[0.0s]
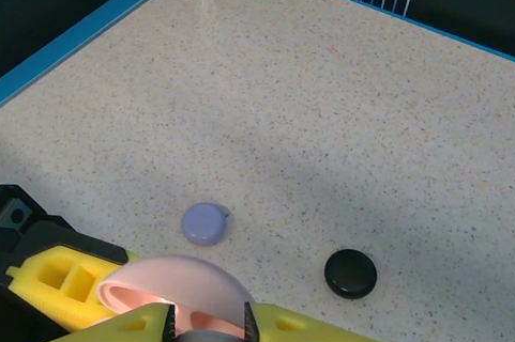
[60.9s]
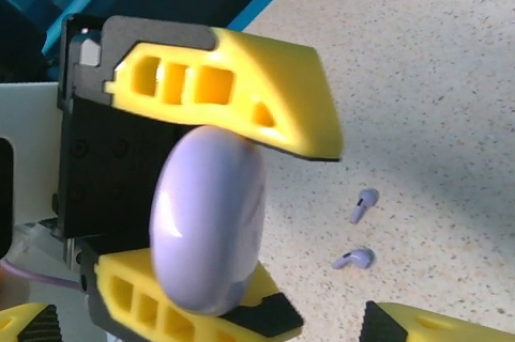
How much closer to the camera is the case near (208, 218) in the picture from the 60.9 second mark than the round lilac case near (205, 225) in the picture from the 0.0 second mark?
0.368 meters

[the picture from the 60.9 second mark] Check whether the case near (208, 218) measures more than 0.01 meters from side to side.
yes

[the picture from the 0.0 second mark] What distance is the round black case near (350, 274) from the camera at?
0.404 meters

